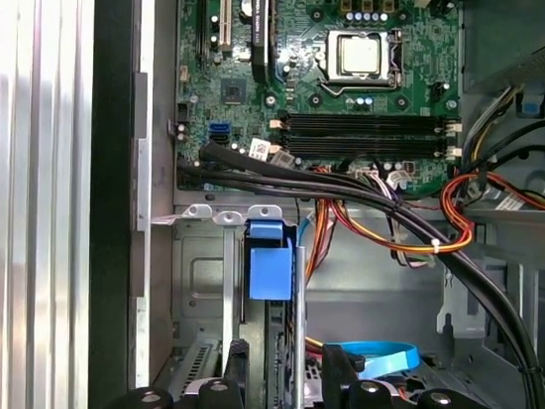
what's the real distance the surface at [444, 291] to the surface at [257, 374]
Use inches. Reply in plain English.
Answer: ~6.6 inches
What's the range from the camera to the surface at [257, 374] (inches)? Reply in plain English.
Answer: Close to 8.0 inches.
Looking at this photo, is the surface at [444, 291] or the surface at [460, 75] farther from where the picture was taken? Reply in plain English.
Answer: The surface at [460, 75].
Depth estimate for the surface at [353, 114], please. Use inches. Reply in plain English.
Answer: That's 13.2 inches.
